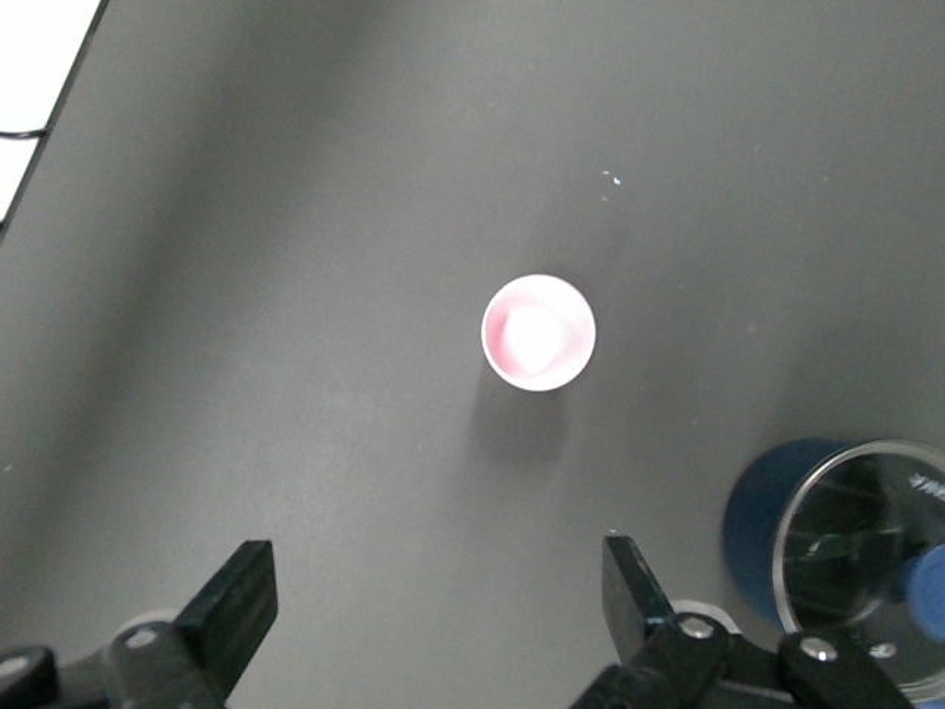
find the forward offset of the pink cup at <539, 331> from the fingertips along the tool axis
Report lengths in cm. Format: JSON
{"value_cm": 25.3}
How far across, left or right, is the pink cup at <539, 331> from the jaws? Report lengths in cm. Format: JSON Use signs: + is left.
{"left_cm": -5.5}
